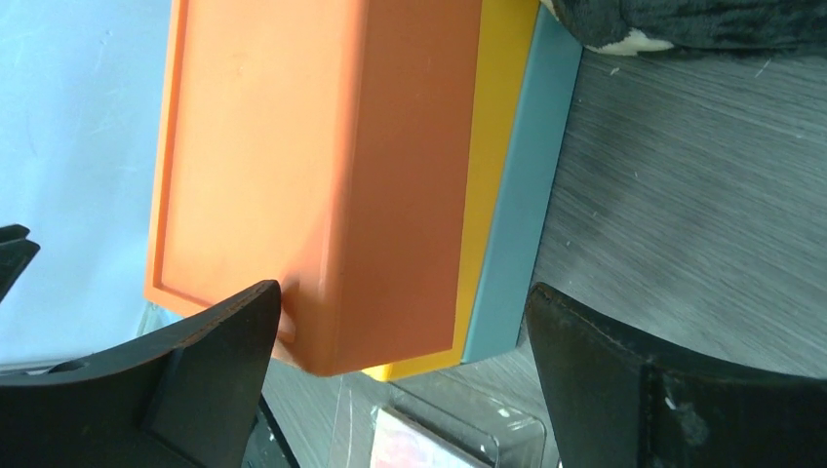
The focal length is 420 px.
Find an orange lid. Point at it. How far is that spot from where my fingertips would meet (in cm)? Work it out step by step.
Where the fingertips would meet: at (399, 290), depth ≈ 14.9 cm
Orange lid: at (311, 173), depth ≈ 15.3 cm
Ahead = object depth - fingertip depth = 15.3 - 14.9 = 0.4 cm
Right of the fingertips ≈ -3.2 cm
Down from the fingertips ≈ -4.2 cm
Straight-line distance = √(ahead² + right² + down²) = √(0.4² + (-3.2)² + (-4.2)²) = 5.3 cm
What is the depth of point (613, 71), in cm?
29.0
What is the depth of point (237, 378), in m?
0.113
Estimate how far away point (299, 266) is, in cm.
15.3
